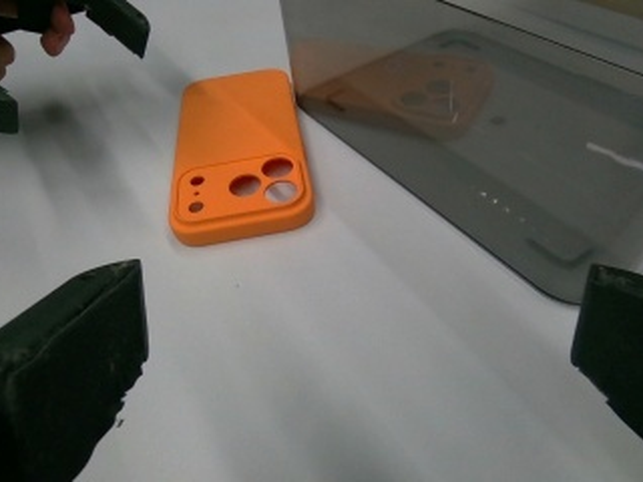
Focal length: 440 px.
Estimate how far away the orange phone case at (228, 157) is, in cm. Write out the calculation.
True span ~ 7.2 cm
Opposite edges: (176, 166), (301, 146)
Apparent span = sqrt((301 - 176)**2 + (166 - 146)**2) = 127 px
Distance from the camera = focal length * true span / apparent span = 440 * 7.2 / 127 = 24.9 cm
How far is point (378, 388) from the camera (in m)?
0.17
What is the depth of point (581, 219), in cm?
15.5
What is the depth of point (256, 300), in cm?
19.8
